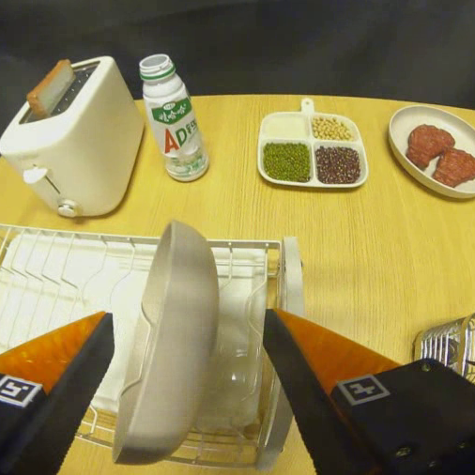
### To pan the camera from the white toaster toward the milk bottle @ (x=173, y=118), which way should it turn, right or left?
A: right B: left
A

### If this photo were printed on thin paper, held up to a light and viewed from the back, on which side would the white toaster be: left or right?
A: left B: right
B

